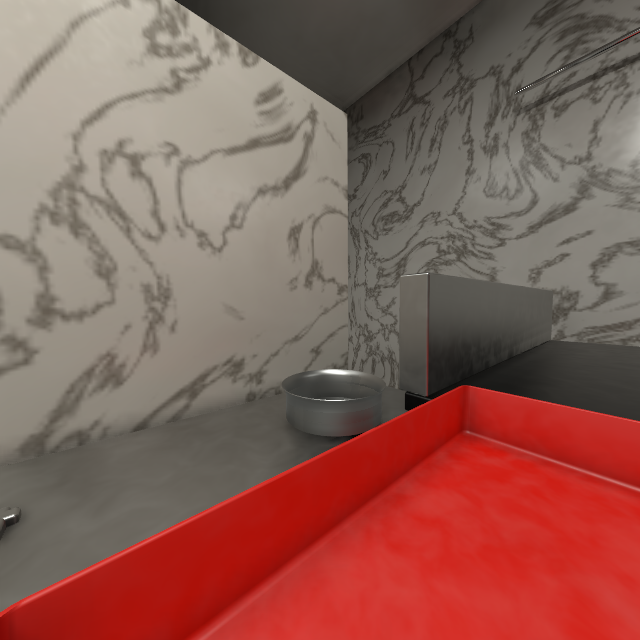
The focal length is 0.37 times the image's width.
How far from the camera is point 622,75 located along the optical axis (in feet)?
4.039

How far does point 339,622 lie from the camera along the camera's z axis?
0.191 metres

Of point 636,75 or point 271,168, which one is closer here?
point 271,168

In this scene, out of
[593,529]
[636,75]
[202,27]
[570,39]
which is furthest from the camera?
[570,39]

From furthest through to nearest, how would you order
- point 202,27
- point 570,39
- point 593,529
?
point 570,39 > point 202,27 > point 593,529

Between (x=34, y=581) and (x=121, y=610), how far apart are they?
15.7 centimetres

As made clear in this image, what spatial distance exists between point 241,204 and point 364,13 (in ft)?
6.872

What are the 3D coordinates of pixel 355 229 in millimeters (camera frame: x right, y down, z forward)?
(341, -869, 2525)

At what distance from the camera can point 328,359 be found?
2.702 ft

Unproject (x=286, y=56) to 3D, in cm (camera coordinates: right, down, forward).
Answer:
(-25.5, -200.9, 200.6)

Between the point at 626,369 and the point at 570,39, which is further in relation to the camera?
the point at 570,39

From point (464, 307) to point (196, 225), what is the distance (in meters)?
0.650

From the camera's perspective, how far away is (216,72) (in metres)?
0.577

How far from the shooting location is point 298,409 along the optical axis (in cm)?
48.5

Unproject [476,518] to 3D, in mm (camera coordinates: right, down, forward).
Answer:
(167, 212, 282)

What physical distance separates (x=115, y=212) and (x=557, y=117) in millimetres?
2085

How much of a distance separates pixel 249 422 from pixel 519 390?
592 millimetres

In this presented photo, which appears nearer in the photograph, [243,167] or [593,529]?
[593,529]

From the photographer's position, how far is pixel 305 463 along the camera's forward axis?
0.241 m

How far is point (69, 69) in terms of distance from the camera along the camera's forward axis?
1.410 ft

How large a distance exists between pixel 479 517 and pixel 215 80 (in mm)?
888

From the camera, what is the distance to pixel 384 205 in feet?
7.425

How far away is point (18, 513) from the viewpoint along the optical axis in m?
0.291
